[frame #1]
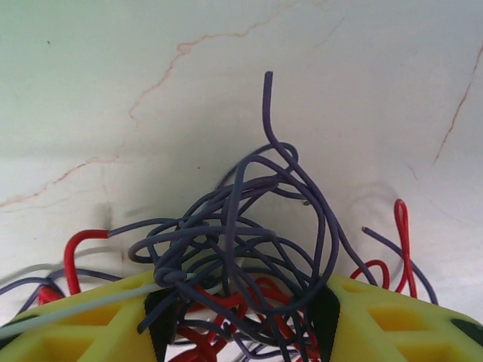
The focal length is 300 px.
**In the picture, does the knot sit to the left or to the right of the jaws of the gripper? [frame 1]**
left

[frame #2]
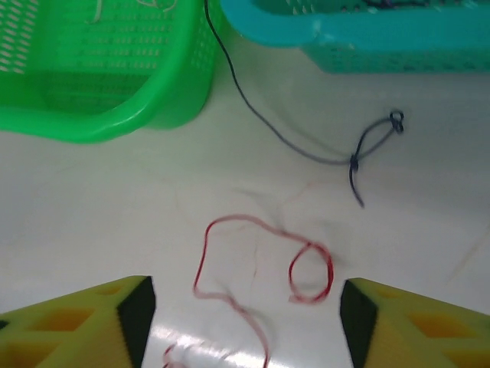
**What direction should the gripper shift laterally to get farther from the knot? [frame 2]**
left

